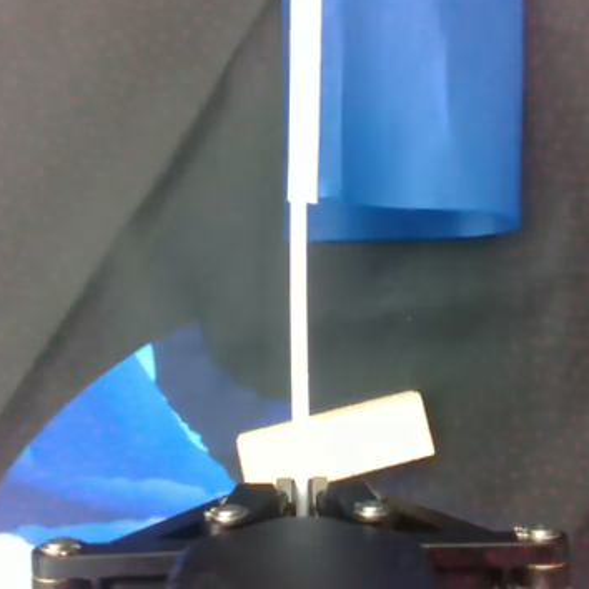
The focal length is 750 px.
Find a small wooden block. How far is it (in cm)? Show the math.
Pixel: (363, 438)
Edges: (242, 468), (426, 422)
Size in the image = √((426 - 242)² + (468 - 422)²) = 190 px
Physical size ≈ 7.5 cm
Depth = focal length × physical size / size in the image = 750 × 7.5 / 190 = 29.6 cm
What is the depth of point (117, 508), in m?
0.303
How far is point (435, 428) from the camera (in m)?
0.310
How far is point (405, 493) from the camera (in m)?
0.308
